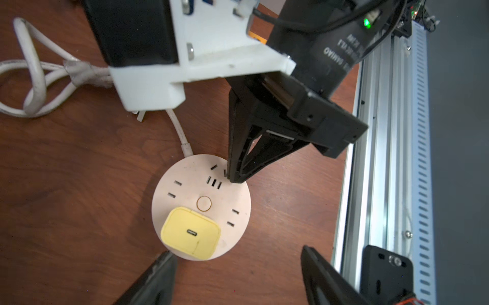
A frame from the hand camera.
Which way to the socket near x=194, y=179 from the tool tip, left or right?
Options: left | right
=> left
What forward distance along the gripper's pointing direction separates the fingertips from the socket?
Options: 9.0 centimetres | 13.4 centimetres
=> 9.0 centimetres
